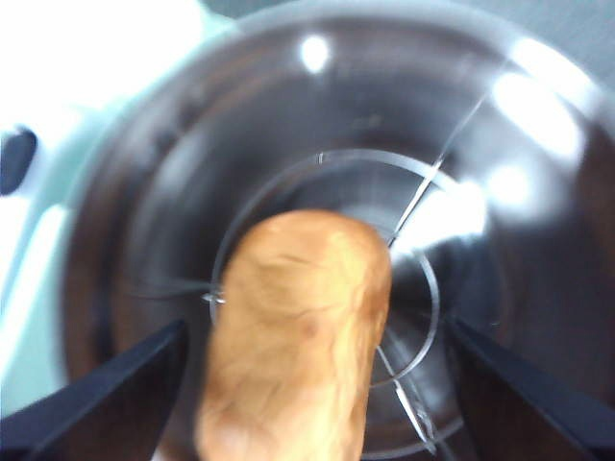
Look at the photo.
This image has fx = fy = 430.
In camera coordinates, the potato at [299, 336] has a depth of 115 mm.
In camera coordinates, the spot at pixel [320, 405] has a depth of 115 mm.
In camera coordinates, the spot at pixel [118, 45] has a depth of 177 mm.
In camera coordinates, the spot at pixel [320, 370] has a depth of 115 mm.
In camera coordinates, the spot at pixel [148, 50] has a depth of 175 mm.
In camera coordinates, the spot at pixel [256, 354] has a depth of 116 mm.
